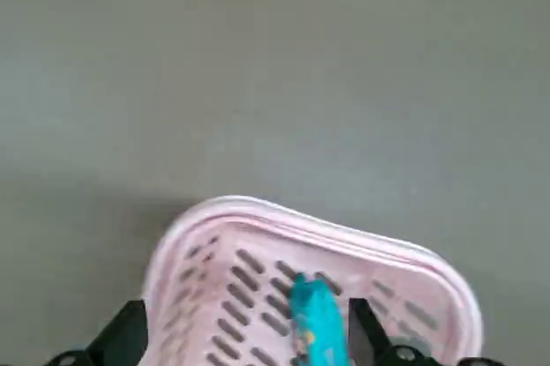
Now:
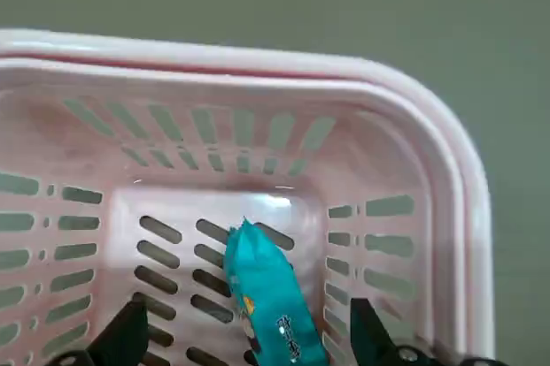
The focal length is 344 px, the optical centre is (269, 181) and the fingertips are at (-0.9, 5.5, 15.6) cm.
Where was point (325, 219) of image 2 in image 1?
[368, 282]
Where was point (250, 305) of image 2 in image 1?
[314, 338]
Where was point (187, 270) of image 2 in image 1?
[264, 294]
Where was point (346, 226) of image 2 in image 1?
[386, 302]
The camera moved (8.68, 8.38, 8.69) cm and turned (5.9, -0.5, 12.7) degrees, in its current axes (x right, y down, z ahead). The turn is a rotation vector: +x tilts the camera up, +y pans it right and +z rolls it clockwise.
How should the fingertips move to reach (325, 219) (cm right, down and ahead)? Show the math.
Same point in image 1: (368, 282)
Lens distortion: small
With the camera's turn undone = (368, 282) rotated by (-5.9, 0.5, -12.7) degrees = (399, 296)
Parallax in y = 296 − 219 = 77 px
Pixels from centre = 296 − 181 = 115 px
Depth = (focal length × move down − pixels from centre × move ahead) / parallax = (344 × 8.38 − 115 × 8.69) / 77 = (2882.72 − 999.35) / 77 = 1883.37 / 77 = 24.5 cm
Right of the camera = (x − centre x) × depth / focal length = (325 − 269) × 24.5 / 344 = 4.0 cm
Down from the camera = (y − centre y) × depth / focal length = (219 − 181) × 24.5 / 344 = 2.7 cm
Offset = (right, down, depth) − fingertips = (4.0, 2.7, 24.5) − (-0.9, 5.5, 15.6) = (4.9, -2.8, 8.9) cm
Between the fingers? no
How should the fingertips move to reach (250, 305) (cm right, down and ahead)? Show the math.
Same point in image 1: (314, 338)
Lens distortion: small
With the camera's turn undone = (314, 338) rotated by (-5.9, 0.5, -12.7) degrees = (359, 368)
Parallax in x = 359 − 250 = 109 px
Pixels from centre = 359 − 269 = 90 px
Depth = (focal length × move right − pixels from centre × move ahead) / parallax = (344 × 8.68 − 90 × 8.69) / 109 = (2985.92 − 782.1) / 109 = 2203.82 / 109 = 20.2 cm
Right of the camera = (x − centre x) × depth / focal length = (250 − 269) × 20.2 / 344 = -1.1 cm
Down from the camera = (y − centre y) × depth / focal length = (305 − 181) × 20.2 / 344 = 7.3 cm
Offset = (right, down, depth) − fingertips = (-1.1, 7.3, 20.2) − (-0.9, 5.5, 15.6) = (-0.2, 1.8, 4.6) cm
Between the fingers? no
